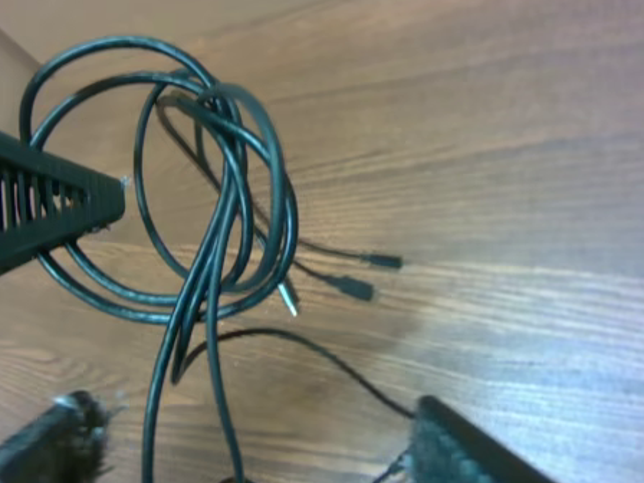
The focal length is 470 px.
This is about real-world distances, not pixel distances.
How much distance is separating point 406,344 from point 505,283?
3.53 inches

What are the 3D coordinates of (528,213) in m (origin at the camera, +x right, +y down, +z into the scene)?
(0.164, -0.023, 0.398)

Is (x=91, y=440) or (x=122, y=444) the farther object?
(x=122, y=444)

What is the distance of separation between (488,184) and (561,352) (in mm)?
150

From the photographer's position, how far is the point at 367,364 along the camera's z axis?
1.296ft

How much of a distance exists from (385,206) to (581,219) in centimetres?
15.6

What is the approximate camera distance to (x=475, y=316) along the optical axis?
14.89 inches

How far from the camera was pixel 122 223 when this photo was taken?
2.017 ft

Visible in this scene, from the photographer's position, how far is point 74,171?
0.170 meters

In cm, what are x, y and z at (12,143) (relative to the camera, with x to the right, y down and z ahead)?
(-11.2, -3.6, 15.6)

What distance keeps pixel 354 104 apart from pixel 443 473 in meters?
0.489

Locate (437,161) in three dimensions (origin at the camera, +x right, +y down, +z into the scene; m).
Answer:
(0.106, -0.075, 0.454)

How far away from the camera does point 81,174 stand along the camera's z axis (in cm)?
17.2

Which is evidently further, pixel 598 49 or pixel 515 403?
pixel 598 49

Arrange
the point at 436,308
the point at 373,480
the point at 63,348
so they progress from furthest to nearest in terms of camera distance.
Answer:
the point at 63,348
the point at 436,308
the point at 373,480

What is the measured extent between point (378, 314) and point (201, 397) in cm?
19.1

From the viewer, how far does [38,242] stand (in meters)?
0.155

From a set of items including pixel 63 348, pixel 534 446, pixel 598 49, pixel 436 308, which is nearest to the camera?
pixel 534 446

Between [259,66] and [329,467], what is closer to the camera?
[329,467]

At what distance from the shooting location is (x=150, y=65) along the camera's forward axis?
0.776 meters

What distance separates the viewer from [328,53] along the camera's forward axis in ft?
1.928

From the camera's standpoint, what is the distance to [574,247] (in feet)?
1.223

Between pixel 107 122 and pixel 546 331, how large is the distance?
712mm
